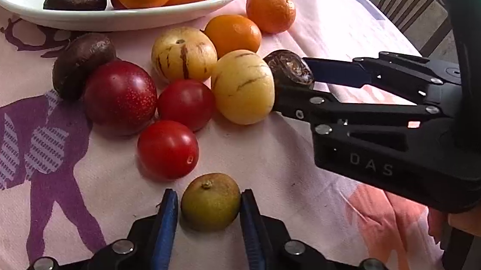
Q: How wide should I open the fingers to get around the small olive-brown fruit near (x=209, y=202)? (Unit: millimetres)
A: 26 mm
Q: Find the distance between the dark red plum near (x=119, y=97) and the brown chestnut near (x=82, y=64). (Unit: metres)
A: 0.028 m
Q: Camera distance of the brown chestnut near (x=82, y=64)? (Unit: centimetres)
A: 11.8 cm
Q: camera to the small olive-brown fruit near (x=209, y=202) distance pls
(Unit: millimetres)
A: 110 mm
